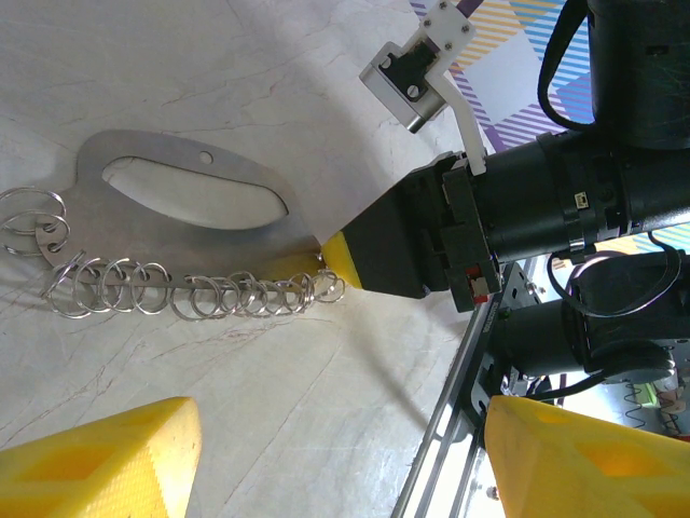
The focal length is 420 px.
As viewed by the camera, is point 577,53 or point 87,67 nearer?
point 87,67

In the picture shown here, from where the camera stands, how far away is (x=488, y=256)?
0.605ft

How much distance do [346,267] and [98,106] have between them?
14.6 cm

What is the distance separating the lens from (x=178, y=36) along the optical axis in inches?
9.61

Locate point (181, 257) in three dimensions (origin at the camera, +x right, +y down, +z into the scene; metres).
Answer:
(-0.076, -0.002, 0.204)

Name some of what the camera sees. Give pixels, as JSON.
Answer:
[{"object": "keyring", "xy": [149, 287]}]

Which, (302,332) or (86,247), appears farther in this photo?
(302,332)

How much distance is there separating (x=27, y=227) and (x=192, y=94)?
11.6 cm

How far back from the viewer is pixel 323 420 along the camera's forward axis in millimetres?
233

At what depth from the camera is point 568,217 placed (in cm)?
18.5

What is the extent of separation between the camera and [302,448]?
21.9 centimetres

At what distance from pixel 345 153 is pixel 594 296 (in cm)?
21.3

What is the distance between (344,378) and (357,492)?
0.062 m

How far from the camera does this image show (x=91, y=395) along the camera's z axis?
0.531 ft

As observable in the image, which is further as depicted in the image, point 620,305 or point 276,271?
point 620,305

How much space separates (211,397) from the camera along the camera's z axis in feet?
0.637

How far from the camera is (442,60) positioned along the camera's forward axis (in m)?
0.187

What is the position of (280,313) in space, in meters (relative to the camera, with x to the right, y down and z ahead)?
(-0.032, 0.029, 0.235)
